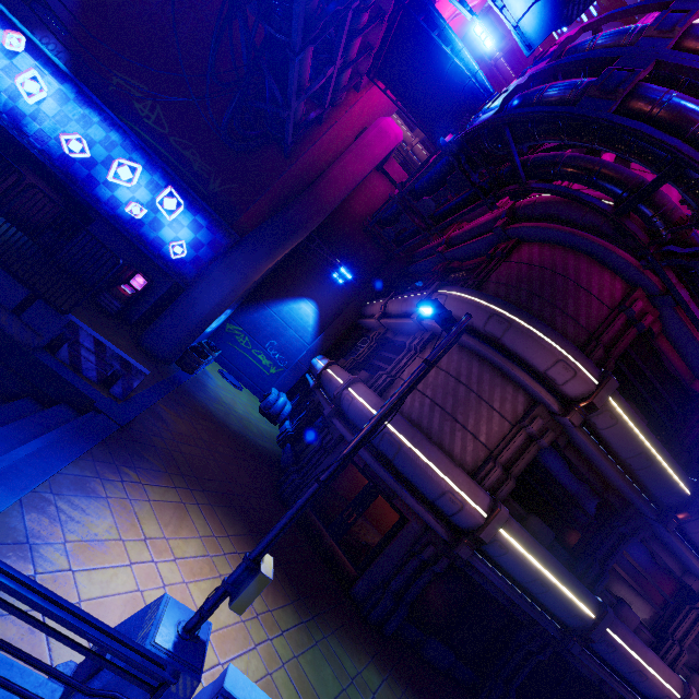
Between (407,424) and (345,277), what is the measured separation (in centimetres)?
1404

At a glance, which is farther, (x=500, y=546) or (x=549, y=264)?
(x=549, y=264)

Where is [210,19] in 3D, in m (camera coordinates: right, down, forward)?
(-5.66, -13.43, 14.20)

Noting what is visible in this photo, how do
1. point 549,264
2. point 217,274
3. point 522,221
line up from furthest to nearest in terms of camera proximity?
point 217,274 > point 522,221 > point 549,264

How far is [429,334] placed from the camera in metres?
12.3

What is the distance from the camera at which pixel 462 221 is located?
74.0 ft

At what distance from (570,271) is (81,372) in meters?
14.1

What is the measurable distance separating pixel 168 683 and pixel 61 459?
15.6 ft

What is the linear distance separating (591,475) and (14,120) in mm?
23244

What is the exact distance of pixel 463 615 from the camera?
10.7 meters

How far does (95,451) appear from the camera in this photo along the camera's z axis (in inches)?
266

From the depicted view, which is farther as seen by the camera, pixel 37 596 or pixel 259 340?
pixel 259 340

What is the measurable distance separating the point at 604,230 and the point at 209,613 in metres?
13.1

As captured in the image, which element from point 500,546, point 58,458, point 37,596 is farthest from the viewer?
point 500,546

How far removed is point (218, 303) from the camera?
13852 mm

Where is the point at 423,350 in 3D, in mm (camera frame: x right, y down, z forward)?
(2591, 19, 12281)

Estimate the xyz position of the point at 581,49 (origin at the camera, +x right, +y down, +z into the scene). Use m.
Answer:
(6.54, -8.45, 9.85)

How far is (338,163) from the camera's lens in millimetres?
17344

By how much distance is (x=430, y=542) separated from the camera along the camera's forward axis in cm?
971

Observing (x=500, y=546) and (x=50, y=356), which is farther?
(x=500, y=546)

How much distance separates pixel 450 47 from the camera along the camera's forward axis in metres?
11.4

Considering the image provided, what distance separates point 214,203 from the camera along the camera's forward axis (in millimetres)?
14820

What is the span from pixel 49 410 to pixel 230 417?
758cm
